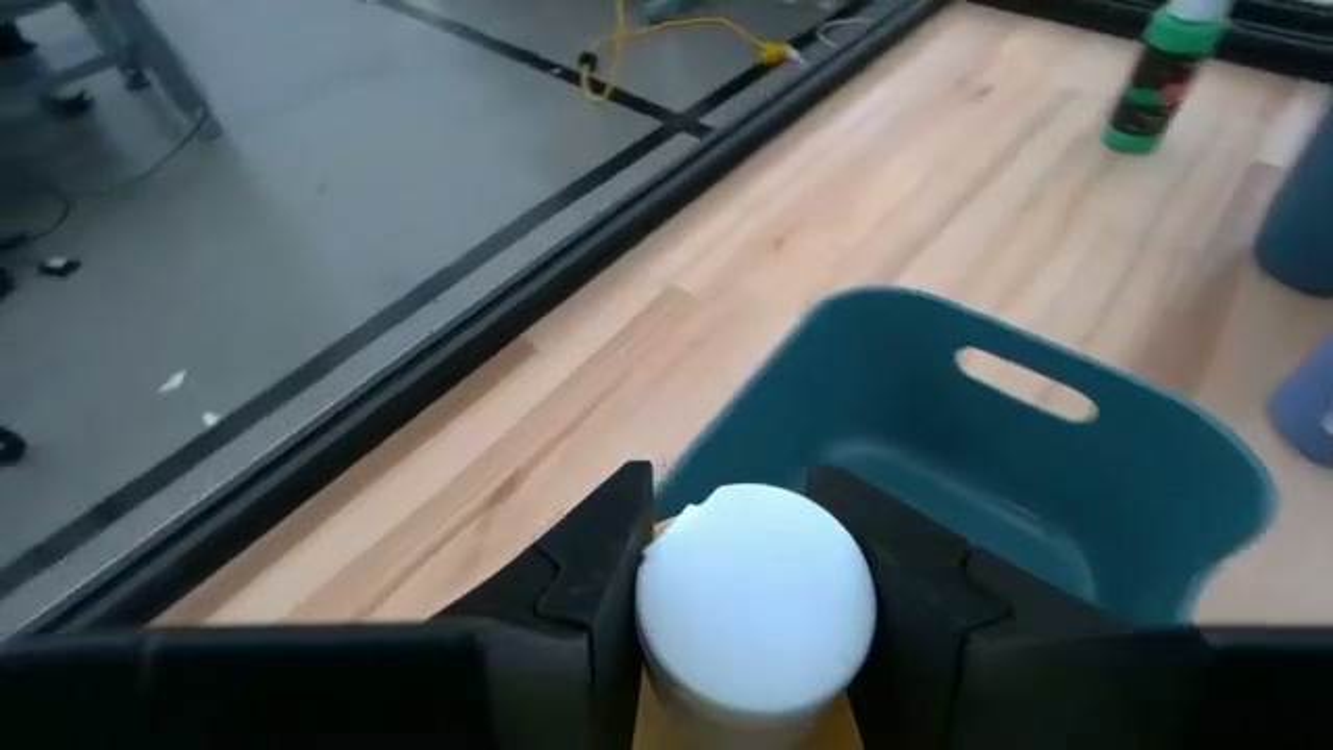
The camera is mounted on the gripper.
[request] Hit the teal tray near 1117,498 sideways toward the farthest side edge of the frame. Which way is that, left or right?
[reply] Left.
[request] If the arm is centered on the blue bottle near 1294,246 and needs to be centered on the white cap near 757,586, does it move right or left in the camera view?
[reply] Left.
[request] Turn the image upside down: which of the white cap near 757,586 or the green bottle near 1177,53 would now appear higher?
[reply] The white cap.
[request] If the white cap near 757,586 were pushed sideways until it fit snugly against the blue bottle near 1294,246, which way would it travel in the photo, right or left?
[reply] Right.
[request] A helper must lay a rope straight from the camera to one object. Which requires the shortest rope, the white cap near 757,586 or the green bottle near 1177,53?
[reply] The white cap.
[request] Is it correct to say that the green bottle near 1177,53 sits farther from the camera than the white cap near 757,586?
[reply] Yes.
